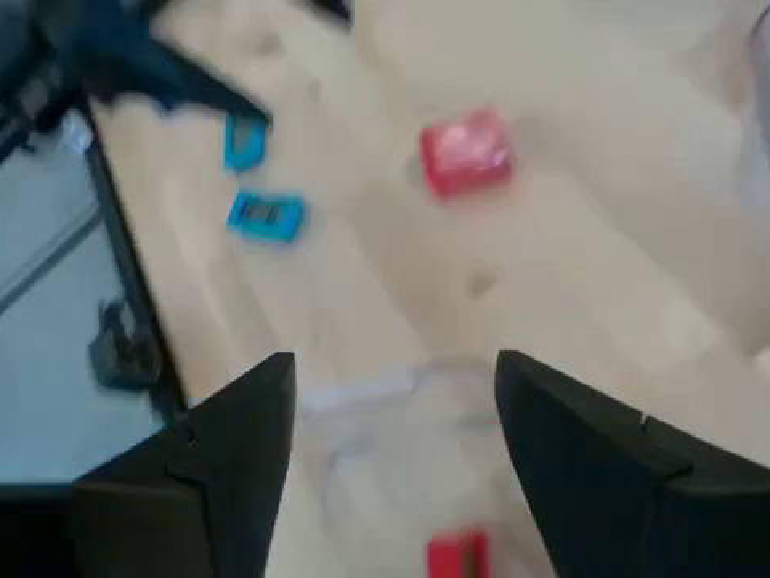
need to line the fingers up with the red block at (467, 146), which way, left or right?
Right.

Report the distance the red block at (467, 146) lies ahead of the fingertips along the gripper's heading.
266 mm.

